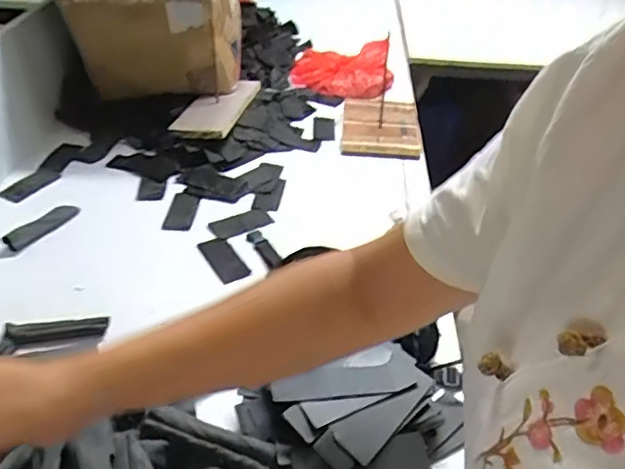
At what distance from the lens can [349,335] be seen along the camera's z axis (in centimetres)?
43.3

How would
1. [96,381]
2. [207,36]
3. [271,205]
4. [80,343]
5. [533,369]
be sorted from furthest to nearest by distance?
1. [207,36]
2. [271,205]
3. [80,343]
4. [96,381]
5. [533,369]

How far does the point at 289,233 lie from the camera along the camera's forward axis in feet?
3.735

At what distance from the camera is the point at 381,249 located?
0.449m

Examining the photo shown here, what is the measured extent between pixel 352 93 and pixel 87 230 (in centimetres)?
80.0

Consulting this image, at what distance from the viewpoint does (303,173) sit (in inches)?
49.46

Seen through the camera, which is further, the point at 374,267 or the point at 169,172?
the point at 169,172

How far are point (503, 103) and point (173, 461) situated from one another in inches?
73.27

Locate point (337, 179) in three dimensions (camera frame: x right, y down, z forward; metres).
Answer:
(0.055, -0.119, 1.251)

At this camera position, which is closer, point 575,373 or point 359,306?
point 575,373

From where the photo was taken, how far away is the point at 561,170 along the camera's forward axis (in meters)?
0.284

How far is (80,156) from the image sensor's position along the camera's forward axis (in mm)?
1314

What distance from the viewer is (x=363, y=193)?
1.239 meters

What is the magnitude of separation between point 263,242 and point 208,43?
0.542 metres

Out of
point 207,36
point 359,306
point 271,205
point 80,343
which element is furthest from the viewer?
point 207,36

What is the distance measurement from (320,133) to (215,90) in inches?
11.29

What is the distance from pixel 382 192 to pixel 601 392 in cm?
103.4

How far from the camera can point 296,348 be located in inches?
16.68

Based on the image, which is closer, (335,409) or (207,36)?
(335,409)

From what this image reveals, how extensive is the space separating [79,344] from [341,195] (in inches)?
23.58

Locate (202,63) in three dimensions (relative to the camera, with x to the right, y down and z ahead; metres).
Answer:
(-0.256, -0.398, 1.345)

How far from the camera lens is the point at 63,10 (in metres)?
1.194

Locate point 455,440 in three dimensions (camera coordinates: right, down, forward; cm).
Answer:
(18.2, 26.3, 73.6)
